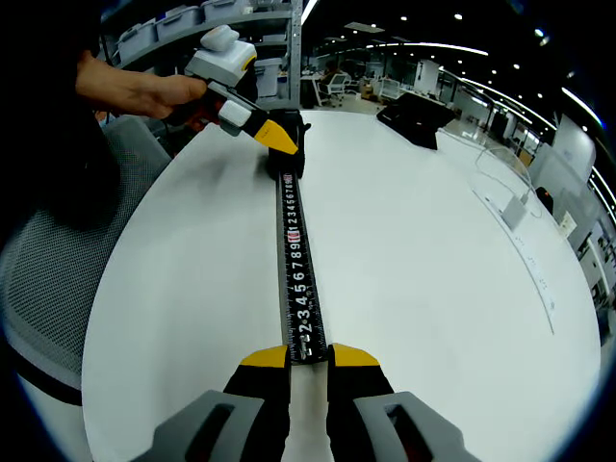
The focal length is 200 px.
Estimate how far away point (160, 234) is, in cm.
18.9
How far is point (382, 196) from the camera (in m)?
0.24
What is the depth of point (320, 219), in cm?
21.1
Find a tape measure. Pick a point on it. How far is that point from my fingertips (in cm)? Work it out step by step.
Where the fingertips would meet: pixel (316, 338), depth ≈ 12.5 cm
Tape measure: pixel (304, 332), depth ≈ 11.7 cm
Ahead = object depth - fingertip depth = 11.7 - 12.5 = -0.8 cm
Right of the fingertips ≈ -0.8 cm
Down from the fingertips ≈ -0.8 cm
Distance = √(ahead² + right² + down²) = √((-0.8)² + (-0.8)² + (-0.8)²) = 1.4 cm
